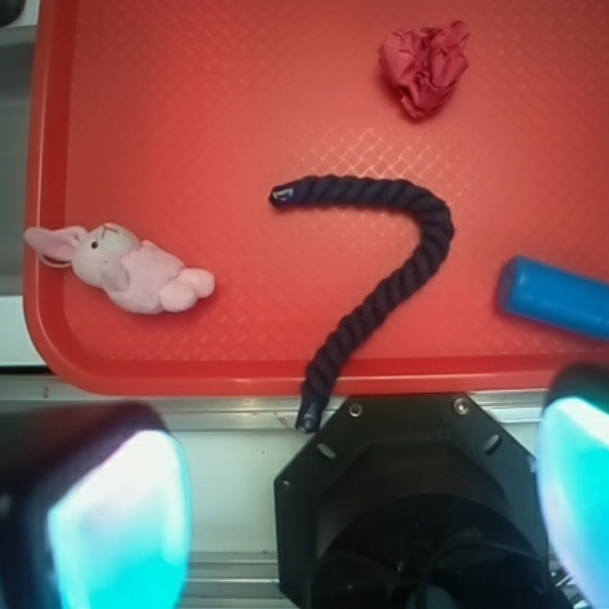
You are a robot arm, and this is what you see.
How broad is the red paper located at (425,66), in centimetres? Return JSON.
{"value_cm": 4.8}
Give the depth of the tray located at (218,36) relative to the camera. I need it in centimetres. Return JSON.
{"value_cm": 29.9}
